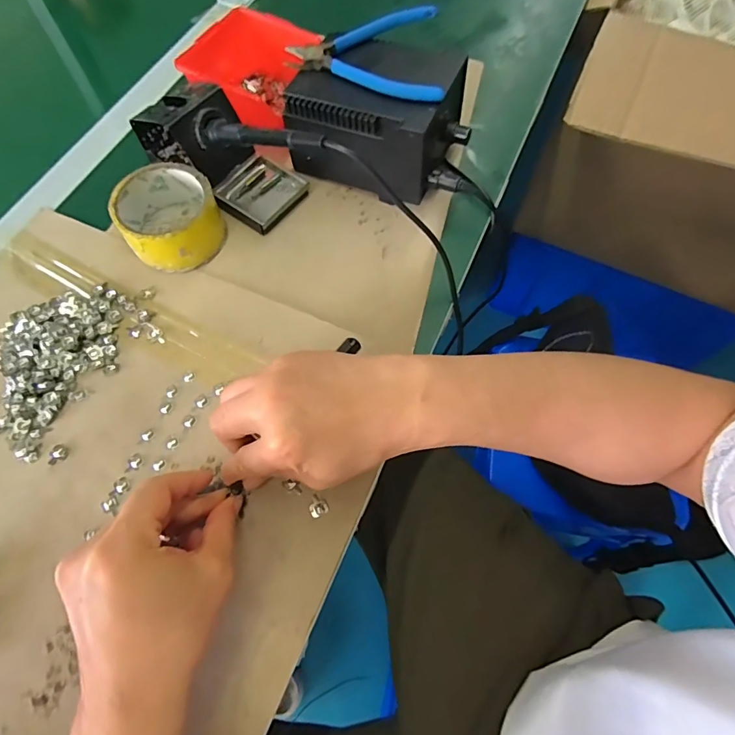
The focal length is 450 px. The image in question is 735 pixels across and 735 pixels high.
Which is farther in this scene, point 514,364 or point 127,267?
point 127,267

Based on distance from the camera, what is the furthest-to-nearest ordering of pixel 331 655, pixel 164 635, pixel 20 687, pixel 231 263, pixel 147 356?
1. pixel 331 655
2. pixel 231 263
3. pixel 147 356
4. pixel 20 687
5. pixel 164 635

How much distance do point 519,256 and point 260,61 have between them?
2.501 feet

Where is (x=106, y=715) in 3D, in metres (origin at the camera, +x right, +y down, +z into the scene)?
(-0.129, 0.171, 0.220)

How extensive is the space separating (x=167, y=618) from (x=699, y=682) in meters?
0.285

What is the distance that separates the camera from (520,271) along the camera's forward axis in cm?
112.5

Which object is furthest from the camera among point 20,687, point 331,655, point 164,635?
point 331,655

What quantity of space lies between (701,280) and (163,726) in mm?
1078

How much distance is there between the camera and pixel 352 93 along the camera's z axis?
0.385 metres

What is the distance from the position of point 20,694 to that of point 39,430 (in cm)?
17.7

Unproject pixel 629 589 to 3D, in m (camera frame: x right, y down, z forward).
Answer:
(0.447, 0.379, 0.774)

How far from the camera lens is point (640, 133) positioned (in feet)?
1.722

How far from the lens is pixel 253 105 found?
1.377ft

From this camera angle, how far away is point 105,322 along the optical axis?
38.6 cm

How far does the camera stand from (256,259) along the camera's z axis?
418mm

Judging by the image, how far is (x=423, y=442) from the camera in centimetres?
28.3

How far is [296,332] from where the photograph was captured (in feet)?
1.267

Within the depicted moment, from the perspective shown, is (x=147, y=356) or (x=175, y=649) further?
(x=147, y=356)

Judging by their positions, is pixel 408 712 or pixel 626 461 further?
pixel 408 712

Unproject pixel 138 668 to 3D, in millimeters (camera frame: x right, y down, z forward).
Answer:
(-112, 147, 219)

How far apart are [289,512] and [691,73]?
0.707 metres

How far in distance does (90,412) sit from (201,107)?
28.1 cm

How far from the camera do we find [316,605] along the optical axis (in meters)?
0.309
